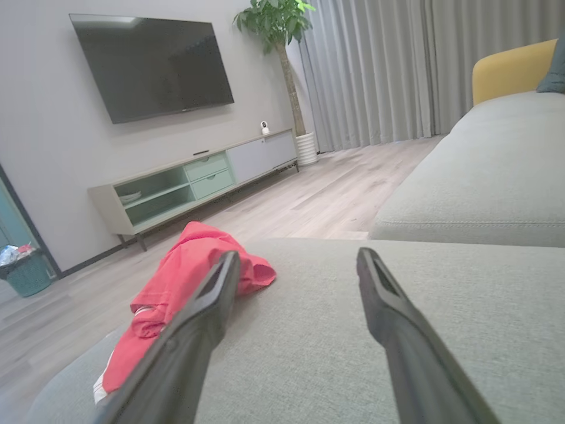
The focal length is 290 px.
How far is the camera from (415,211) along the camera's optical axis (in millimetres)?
604

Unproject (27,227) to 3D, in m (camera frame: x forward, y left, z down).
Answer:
(1.829, 1.597, 0.094)

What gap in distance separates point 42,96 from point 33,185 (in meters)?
0.57

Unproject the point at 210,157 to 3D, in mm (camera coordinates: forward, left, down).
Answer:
(2481, 593, -449)

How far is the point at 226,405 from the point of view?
0.798ft

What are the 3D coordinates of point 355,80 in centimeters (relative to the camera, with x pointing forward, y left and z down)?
(374.1, -91.7, -165.3)

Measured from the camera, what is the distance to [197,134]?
2.80 metres

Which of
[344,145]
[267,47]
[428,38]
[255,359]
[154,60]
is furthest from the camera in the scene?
[344,145]

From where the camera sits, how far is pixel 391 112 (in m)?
3.60

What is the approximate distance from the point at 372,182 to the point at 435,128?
1.80 m

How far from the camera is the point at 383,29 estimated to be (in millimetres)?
3350

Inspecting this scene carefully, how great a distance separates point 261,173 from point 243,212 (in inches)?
27.08

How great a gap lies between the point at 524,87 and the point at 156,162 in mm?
2892

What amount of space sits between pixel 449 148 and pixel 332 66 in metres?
3.28

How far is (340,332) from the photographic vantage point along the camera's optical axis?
0.921ft

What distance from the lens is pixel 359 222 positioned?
1.52 meters

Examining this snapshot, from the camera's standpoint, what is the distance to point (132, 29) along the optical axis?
2.27 m

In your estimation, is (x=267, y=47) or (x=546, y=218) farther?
(x=267, y=47)

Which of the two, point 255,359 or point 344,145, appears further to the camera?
point 344,145

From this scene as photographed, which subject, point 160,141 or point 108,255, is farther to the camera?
point 160,141

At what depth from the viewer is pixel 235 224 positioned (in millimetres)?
2088

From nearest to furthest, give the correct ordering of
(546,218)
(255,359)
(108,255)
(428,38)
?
(255,359), (546,218), (108,255), (428,38)

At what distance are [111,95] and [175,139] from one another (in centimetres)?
58.6
